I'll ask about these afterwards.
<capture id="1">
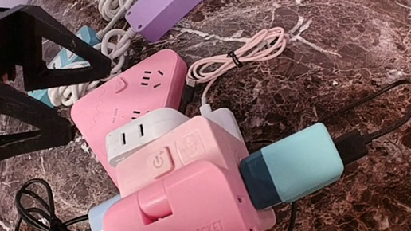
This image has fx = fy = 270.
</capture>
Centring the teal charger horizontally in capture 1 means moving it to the left.
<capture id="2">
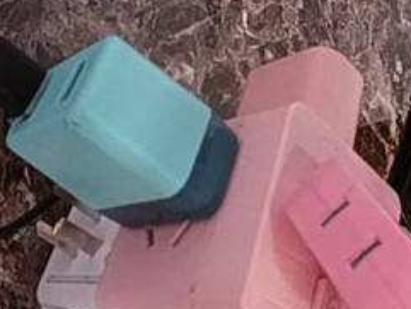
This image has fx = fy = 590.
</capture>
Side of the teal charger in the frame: left.
